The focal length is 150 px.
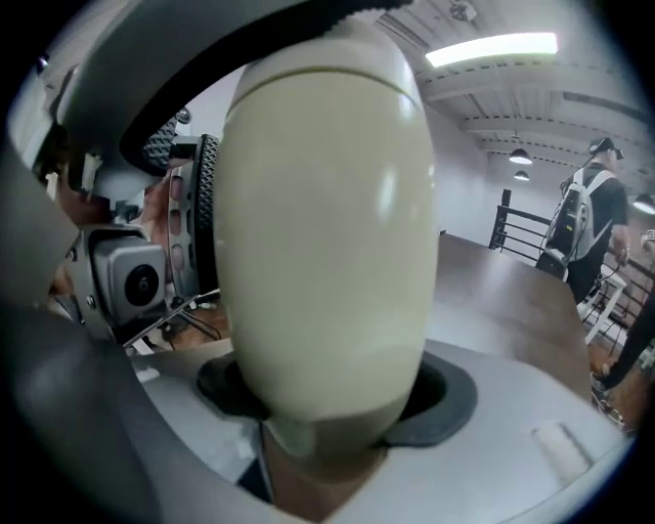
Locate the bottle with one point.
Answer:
(329, 225)

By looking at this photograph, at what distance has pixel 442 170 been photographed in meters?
2.29
